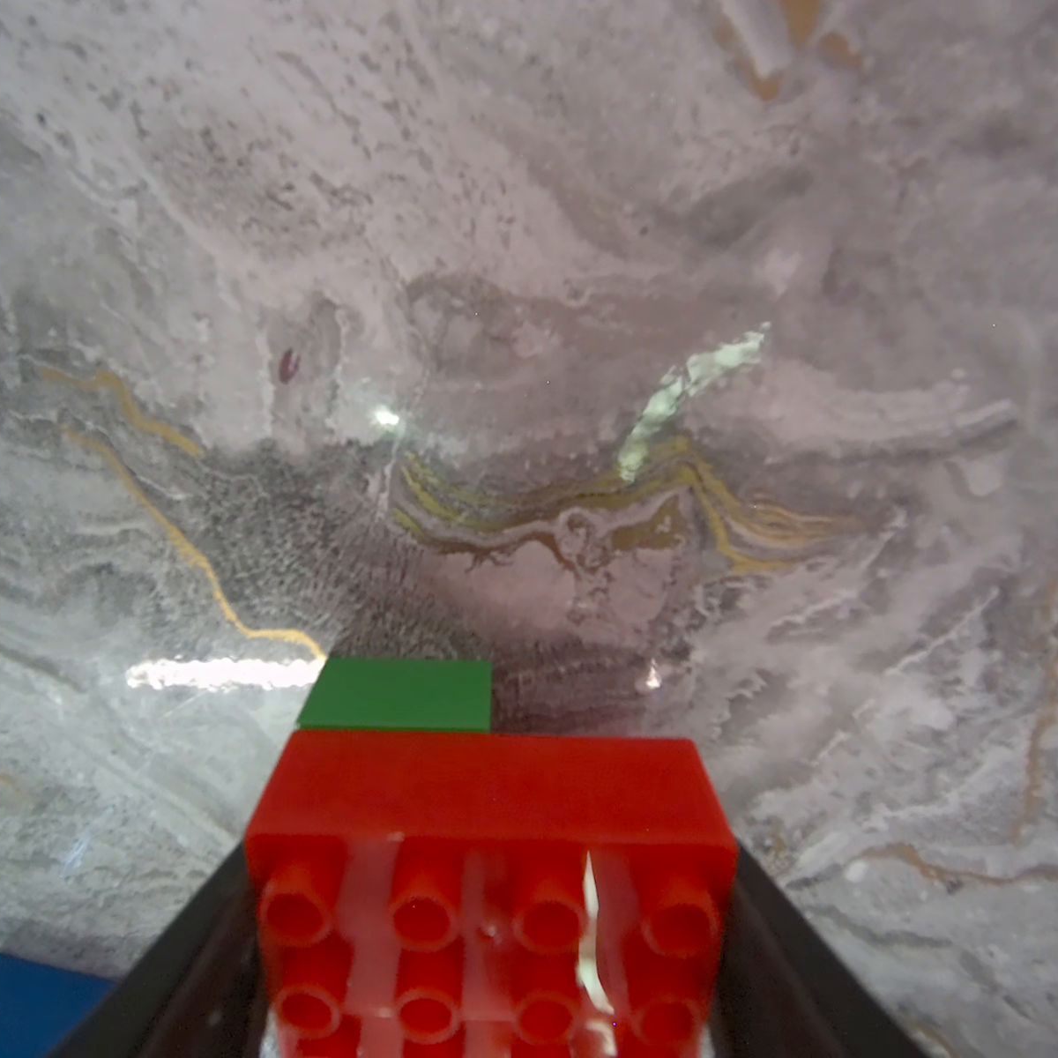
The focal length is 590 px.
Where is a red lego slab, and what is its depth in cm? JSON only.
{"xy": [495, 883], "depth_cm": 7.7}
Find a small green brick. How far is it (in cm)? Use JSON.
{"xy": [371, 692], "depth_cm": 10.2}
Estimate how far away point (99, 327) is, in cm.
9.7
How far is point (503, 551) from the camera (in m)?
0.107
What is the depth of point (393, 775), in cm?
8.5
